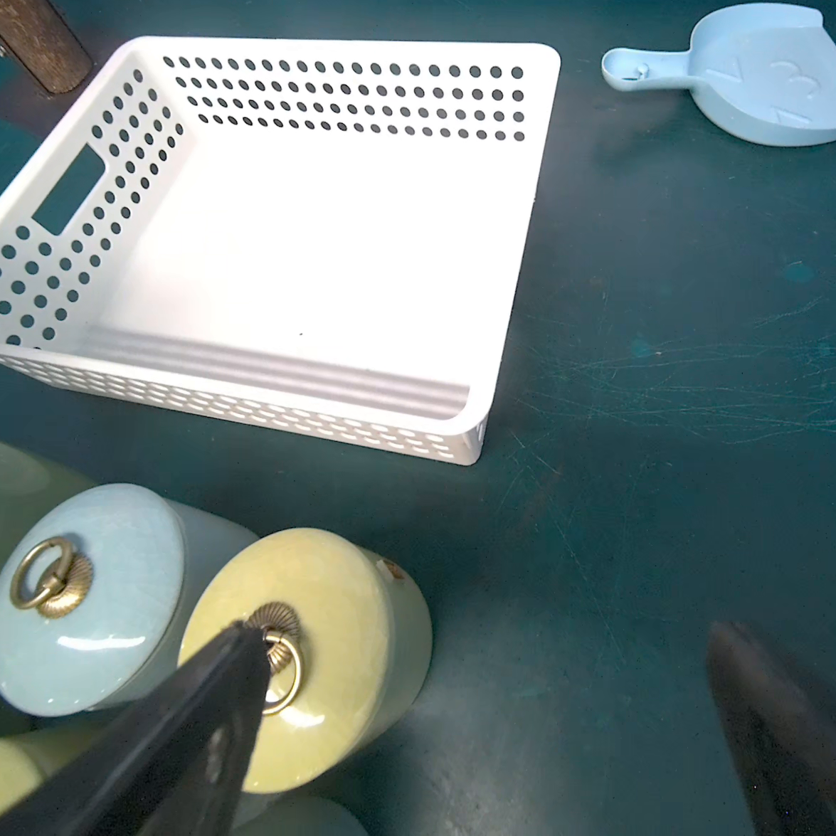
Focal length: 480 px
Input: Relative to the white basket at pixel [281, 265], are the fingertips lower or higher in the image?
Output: The fingertips are lower in the image.
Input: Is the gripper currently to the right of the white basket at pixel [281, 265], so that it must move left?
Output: Yes
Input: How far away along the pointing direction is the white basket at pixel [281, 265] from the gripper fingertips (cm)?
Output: Around 31.0cm to go.
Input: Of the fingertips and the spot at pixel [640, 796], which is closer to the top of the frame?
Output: The fingertips are nearer the top of the frame than the spot at pixel [640, 796].
